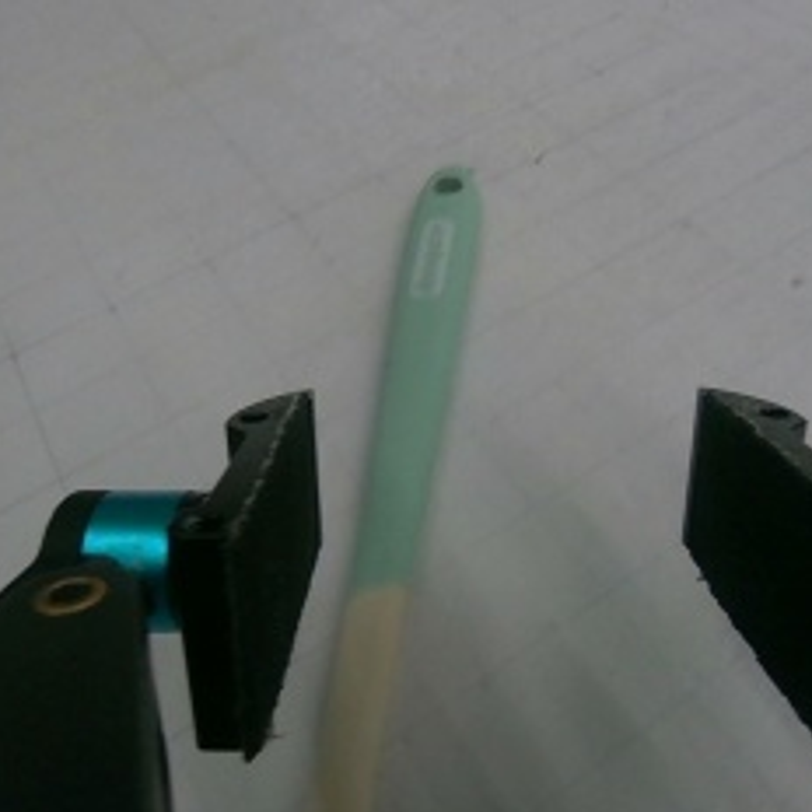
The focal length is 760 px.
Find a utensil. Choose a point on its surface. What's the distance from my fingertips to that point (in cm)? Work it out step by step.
Where the fingertips would meet: at (485, 477), depth ≈ 11.2 cm
Utensil: at (421, 369), depth ≈ 14.9 cm
Forward = object depth - fingertip depth = 14.9 - 11.2 = 3.7 cm
Right of the fingertips ≈ -1.0 cm
Down from the fingertips ≈ -1.9 cm
Distance = √(forward² + right² + down²) = √(3.7² + (-1.0)² + (-1.9)²) = 4.3 cm
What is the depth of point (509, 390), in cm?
15.1
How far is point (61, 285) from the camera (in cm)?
18.3
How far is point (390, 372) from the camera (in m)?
0.150
